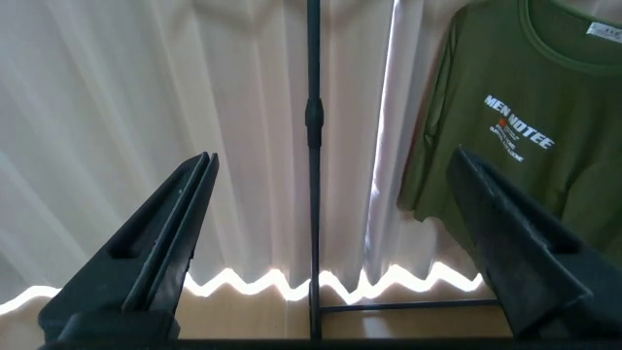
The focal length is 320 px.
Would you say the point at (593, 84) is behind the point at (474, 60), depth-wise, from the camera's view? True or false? False
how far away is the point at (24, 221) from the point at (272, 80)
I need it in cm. 94.9
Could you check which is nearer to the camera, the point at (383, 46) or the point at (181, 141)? point at (383, 46)
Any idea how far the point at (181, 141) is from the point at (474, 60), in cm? 69.5
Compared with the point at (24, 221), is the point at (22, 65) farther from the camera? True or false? False
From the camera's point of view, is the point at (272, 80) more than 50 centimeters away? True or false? True
